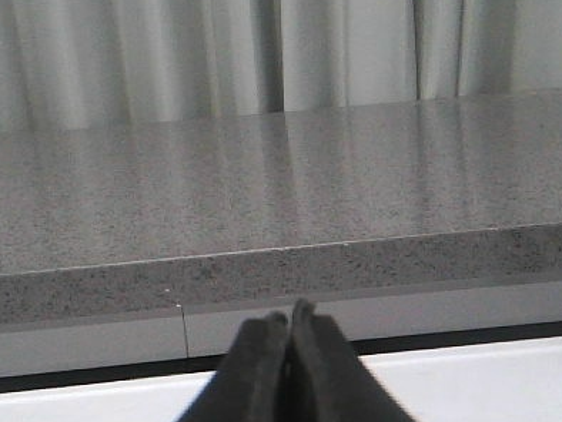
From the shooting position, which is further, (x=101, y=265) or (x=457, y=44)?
(x=457, y=44)

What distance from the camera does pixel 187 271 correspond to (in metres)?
0.519

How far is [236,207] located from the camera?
2.052 ft

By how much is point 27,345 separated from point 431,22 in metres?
0.784

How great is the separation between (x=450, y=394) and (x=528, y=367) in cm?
6.9

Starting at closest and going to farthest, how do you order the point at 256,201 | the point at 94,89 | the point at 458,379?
the point at 458,379 < the point at 256,201 < the point at 94,89

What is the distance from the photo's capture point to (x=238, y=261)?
20.37 inches

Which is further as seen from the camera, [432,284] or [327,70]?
[327,70]

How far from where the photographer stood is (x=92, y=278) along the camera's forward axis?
51.9cm

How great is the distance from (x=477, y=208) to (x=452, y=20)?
0.593m

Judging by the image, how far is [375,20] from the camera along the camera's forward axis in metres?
1.059

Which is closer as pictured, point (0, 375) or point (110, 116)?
point (0, 375)

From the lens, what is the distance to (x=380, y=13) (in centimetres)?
105.5

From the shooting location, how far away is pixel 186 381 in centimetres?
53.7

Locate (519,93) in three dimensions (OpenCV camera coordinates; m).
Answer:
(0.361, -0.178, 1.056)

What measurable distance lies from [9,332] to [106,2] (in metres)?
0.669

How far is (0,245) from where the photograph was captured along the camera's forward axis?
583 mm

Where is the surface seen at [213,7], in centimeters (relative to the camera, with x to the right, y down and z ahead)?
(-10.3, -31.0, 106.5)

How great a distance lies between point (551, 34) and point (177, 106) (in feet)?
1.995

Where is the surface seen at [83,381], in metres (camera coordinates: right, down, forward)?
(-0.154, 0.132, 0.550)

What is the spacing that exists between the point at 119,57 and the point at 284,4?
27.0 cm

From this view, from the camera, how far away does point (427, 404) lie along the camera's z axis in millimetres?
479

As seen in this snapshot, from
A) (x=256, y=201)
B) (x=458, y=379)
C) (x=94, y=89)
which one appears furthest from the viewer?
(x=94, y=89)
